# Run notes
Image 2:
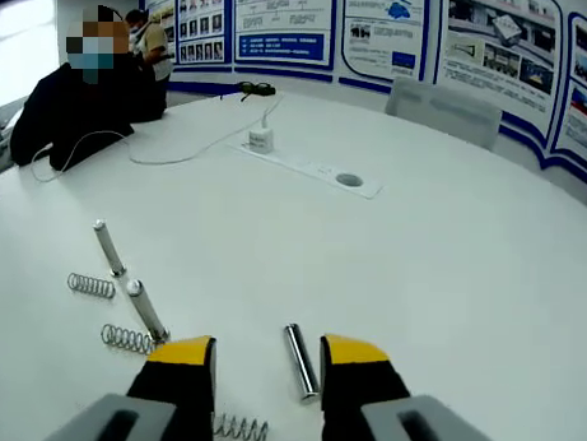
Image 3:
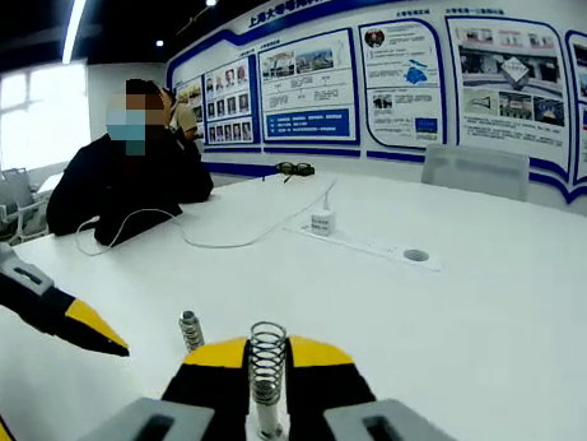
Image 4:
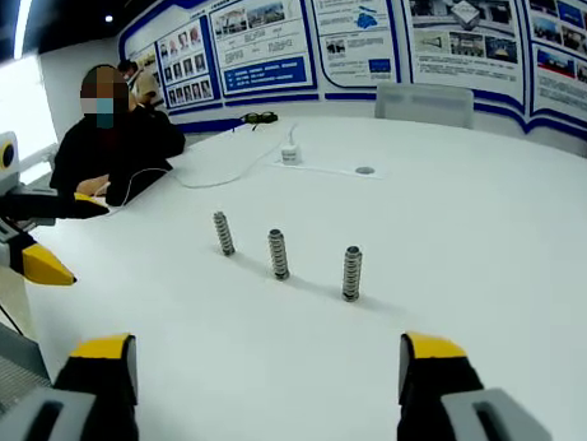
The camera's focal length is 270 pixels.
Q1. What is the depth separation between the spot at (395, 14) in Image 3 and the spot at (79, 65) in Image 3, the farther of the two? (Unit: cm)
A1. around 121.4 cm

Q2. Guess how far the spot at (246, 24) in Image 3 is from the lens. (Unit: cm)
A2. around 254.8 cm

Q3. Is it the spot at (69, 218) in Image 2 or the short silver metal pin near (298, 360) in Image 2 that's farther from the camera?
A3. the spot at (69, 218) in Image 2

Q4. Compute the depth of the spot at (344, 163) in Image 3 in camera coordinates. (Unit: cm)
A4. around 237.9 cm

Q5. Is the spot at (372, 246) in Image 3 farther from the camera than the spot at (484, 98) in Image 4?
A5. no

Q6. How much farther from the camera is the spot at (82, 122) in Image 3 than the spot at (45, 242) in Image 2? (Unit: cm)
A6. 291.3 cm

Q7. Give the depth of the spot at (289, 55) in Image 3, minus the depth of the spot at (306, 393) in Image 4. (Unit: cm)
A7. 218.2 cm

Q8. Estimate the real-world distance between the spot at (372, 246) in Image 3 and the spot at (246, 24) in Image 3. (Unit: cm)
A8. around 325.7 cm

